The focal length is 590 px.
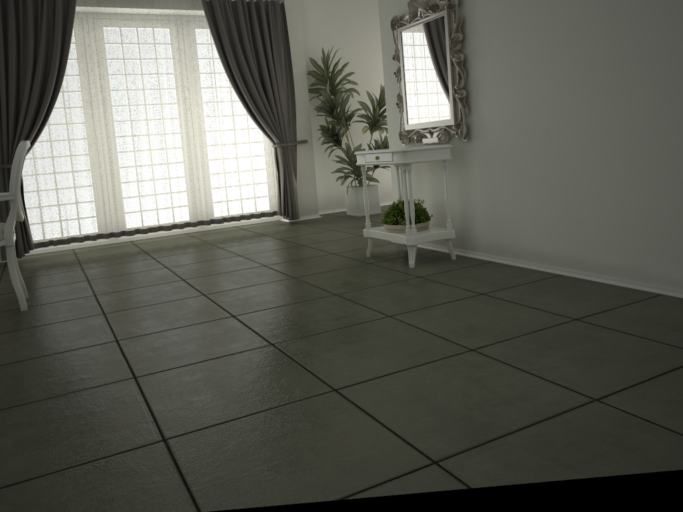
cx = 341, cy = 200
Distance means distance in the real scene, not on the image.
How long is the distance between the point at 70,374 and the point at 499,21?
3.06m

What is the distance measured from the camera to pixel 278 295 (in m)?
3.52

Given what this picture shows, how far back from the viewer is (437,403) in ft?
6.21

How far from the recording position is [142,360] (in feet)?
8.36

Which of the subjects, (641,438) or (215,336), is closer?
(641,438)

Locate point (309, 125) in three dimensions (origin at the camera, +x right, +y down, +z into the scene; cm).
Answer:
(-39, -93, 727)

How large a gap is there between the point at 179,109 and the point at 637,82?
488cm

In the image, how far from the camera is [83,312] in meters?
3.49

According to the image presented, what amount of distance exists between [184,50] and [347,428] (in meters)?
5.54

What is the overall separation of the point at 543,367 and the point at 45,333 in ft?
8.20

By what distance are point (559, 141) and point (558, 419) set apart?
201 centimetres

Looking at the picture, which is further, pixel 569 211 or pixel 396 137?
pixel 396 137

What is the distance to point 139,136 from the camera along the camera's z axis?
626 cm

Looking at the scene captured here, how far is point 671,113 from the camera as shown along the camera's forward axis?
276 cm

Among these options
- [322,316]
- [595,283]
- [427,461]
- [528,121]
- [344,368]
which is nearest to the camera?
[427,461]

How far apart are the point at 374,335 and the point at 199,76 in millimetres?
4775

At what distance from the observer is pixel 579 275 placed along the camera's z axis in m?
3.35

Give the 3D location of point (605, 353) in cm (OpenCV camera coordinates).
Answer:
(98, 57, 219)

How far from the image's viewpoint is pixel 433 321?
9.02ft

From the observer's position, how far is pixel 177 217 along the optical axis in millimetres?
6521

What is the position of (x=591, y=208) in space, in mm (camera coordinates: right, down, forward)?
(1371, 44, 3231)

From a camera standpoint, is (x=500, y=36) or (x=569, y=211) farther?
(x=500, y=36)

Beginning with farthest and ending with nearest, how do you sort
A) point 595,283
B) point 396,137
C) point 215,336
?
point 396,137, point 595,283, point 215,336
